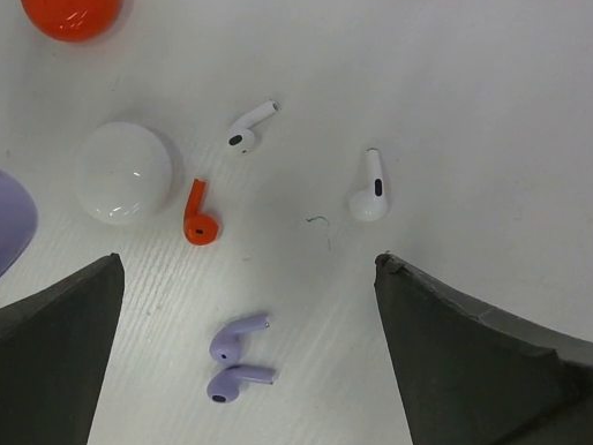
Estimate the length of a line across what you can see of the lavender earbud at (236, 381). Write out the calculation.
Actual span ≈ 3.1 cm
Edge pixels: (208, 394), (267, 368)
Span in the image = √((267 − 208)² + (394 − 368)²) = 64 px
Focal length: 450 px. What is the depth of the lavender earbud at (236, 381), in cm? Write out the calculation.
Distance from the camera = focal length × actual span / span in the image = 450 × 3.1 / 64 = 21.8 cm
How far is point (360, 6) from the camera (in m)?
0.21
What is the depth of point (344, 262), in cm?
21.3
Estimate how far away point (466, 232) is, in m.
0.20
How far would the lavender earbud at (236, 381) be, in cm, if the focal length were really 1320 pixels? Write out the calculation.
Distance from the camera = focal length × actual span / span in the image = 1320 × 3.1 / 64 = 63.9 cm
